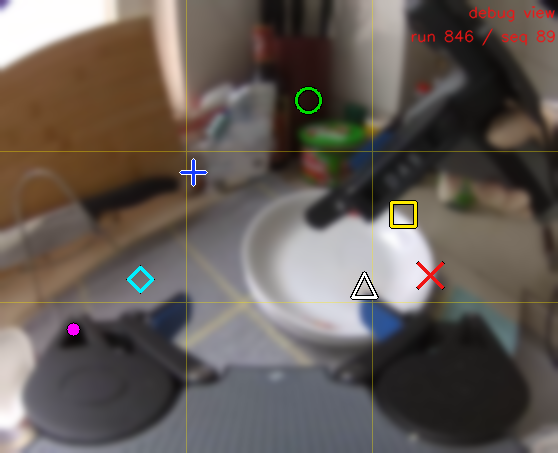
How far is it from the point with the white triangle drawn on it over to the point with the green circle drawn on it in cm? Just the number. 33.3
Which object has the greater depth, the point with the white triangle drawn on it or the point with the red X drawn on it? point with the white triangle drawn on it
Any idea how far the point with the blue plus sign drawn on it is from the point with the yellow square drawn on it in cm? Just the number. 32.2
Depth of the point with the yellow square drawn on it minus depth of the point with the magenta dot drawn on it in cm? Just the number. 27.9
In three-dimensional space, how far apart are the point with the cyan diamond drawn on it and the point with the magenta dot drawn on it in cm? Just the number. 21.3
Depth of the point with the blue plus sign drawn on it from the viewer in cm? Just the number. 37.8
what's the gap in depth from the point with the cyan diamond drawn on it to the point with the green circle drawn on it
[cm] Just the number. 14.3
